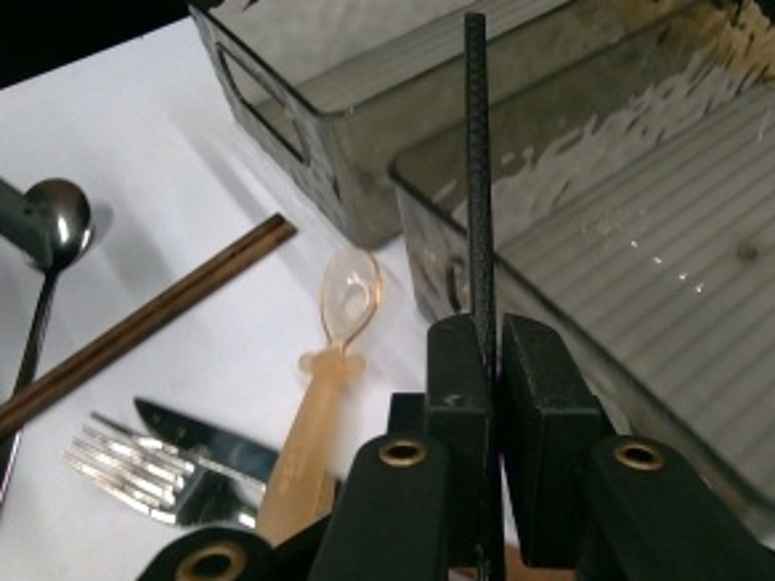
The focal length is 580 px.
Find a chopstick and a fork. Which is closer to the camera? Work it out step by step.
Chopstick: pixel (272, 232), depth: about 28.3 cm
Fork: pixel (179, 492), depth: about 21.1 cm
Compare the depths: 21.1 < 28.3
Closer: fork
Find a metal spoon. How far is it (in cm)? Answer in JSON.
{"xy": [59, 202], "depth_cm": 28.5}
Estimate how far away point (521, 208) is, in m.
0.259
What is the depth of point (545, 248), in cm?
26.4
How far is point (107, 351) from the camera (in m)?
0.251
